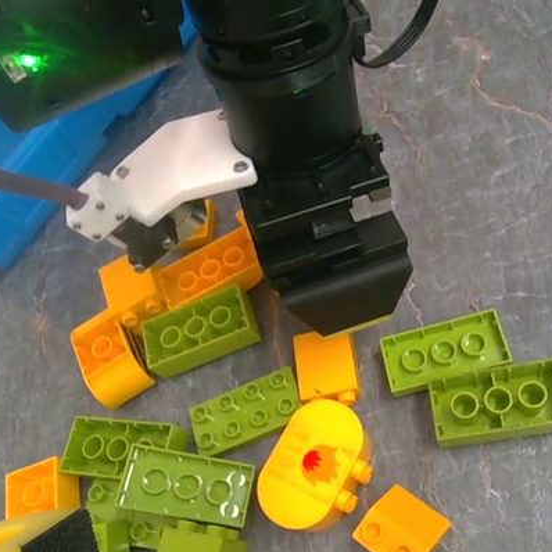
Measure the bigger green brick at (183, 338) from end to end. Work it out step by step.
Physical size ~ 6.7 cm
Endpoints: (146, 354), (252, 310)
Size in pixels = sqrt((252 - 146)**2 + (354 - 310)**2) = 115 px
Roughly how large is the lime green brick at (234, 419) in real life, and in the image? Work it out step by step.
Physical size ~ 6.2 cm
Endpoints: (194, 436), (296, 393)
Size in pixels = sqrt((296 - 194)**2 + (436 - 393)**2) = 111 px
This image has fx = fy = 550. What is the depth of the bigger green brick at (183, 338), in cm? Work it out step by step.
Distance = focal length * physical size / size in pixels = 550 * 6.7 / 115 = 32.0 cm
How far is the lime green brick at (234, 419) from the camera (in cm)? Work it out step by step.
Distance = focal length * physical size / size in pixels = 550 * 6.2 / 111 = 30.7 cm
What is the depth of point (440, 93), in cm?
37.7
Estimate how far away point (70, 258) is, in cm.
39.2
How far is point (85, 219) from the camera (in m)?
0.211
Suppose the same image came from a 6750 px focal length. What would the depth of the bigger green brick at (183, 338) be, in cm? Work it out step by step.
Distance = focal length * physical size / size in pixels = 6750 * 6.7 / 115 = 393.3 cm
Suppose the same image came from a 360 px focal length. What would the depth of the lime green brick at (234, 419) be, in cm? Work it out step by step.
Distance = focal length * physical size / size in pixels = 360 * 6.2 / 111 = 20.1 cm
